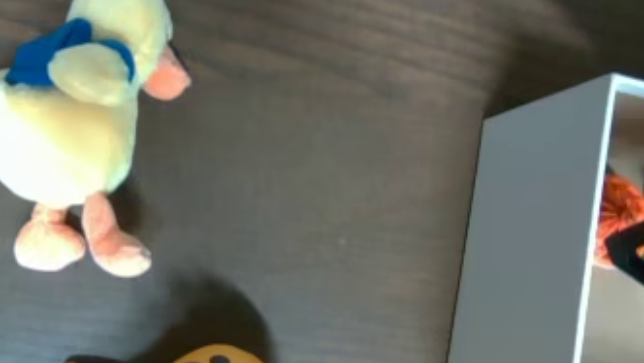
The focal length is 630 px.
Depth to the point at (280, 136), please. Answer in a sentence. The point at (280, 136) is at a depth of 34.3 centimeters.
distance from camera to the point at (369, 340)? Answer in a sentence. Relative to the camera, the point at (369, 340) sits at a depth of 34.5 centimeters.
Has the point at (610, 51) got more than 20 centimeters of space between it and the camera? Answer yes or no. yes
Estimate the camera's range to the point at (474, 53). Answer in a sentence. The camera's distance to the point at (474, 53) comes out to 38.4 centimeters.
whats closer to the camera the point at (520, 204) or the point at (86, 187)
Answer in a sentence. When the point at (520, 204) and the point at (86, 187) are compared by distance to the camera, the closer is the point at (86, 187).
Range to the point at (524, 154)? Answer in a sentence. The distance from the camera to the point at (524, 154) is 32.9 centimeters.
